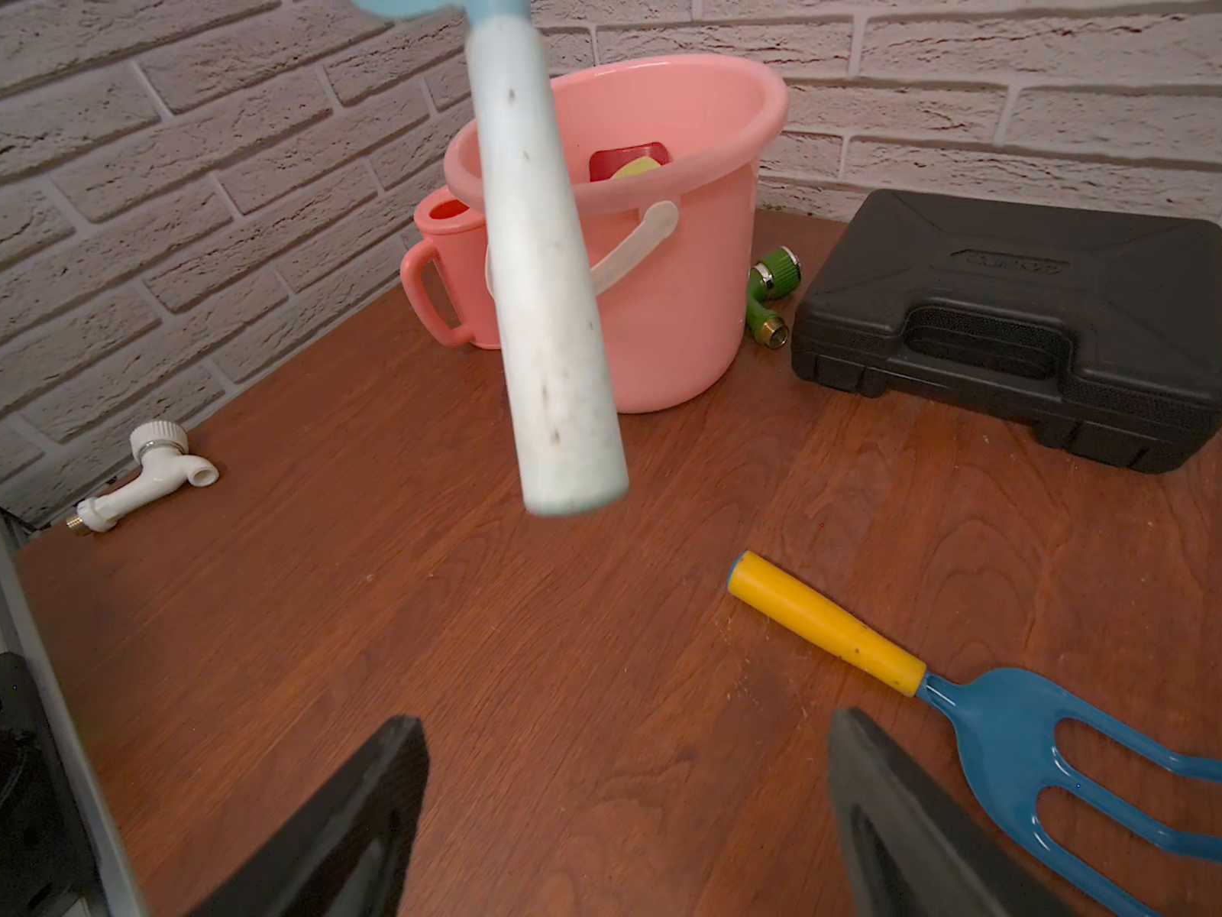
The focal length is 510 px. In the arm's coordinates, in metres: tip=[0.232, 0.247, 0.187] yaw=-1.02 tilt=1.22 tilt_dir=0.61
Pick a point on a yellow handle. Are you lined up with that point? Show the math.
Yellow handle: pixel (762, 584)
Going straight down, the gripper lands at: (706, 876)
Offset right in the picture: about 0.044 m
Offset up in the picture: about 0.117 m
Picture right, in the arm's axes = (cos(yaw), sin(yaw)) = (cos(-1.02), sin(-1.02)) = (0.523, -0.852)
Picture up, in the arm's axes = (-sin(yaw), cos(yaw)) = (0.852, 0.523)
Move = offset right * picture right + offset up * picture up = 0.044 * (0.523, -0.852) + 0.117 * (0.852, 0.523) = (0.123, 0.024) m
Target = tip + move = (0.232, 0.247) + (0.123, 0.024) = (0.355, 0.271) m
Length of the move = sqrt(0.123^2 + 0.024^2) = 0.125 m
Lined up (within 0.02 m)? 0.125 >= 0.02, so no
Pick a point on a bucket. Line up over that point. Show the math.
Bucket: pixel (706, 103)
Going straight down, the gripper lands at: (706, 876)
Offset right in the picture: about 0.051 m
Offset up in the picture: about 0.394 m
Picture right, in the arm's axes = (cos(yaw), sin(yaw)) = (cos(-1.02), sin(-1.02)) = (0.523, -0.852)
Picture up, in the arm's axes = (-sin(yaw), cos(yaw)) = (0.852, 0.523)
Move = offset right * picture right + offset up * picture up = 0.051 * (0.523, -0.852) + 0.394 * (0.852, 0.523) = (0.362, 0.163) m
Target = tip + move = (0.232, 0.247) + (0.362, 0.163) = (0.594, 0.410) m
Length of the move = sqrt(0.362^2 + 0.163^2) = 0.397 m
Lined up before the move (within 0.02 m)? 0.397 >= 0.02, so no
